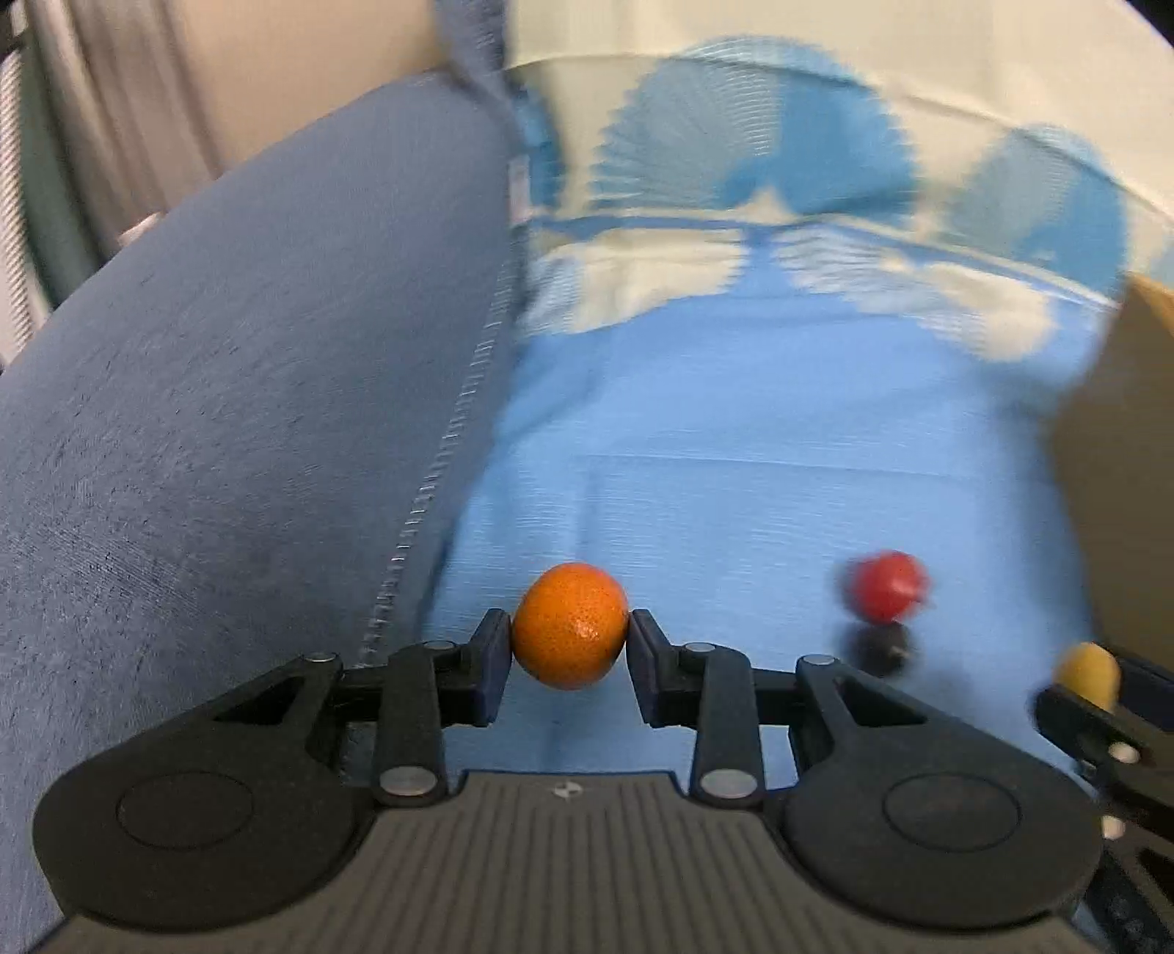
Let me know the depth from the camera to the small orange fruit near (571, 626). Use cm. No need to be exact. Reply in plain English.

The distance from the camera to the small orange fruit near (571, 626) is 14 centimetres.

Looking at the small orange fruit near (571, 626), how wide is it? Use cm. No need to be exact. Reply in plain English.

In reality, the small orange fruit near (571, 626) is 3 centimetres wide.

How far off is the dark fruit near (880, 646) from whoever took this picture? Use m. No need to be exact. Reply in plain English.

Measured from the camera, the dark fruit near (880, 646) is 0.19 metres away.

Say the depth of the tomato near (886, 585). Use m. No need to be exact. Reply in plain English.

The tomato near (886, 585) lies at roughly 0.20 metres from the camera.

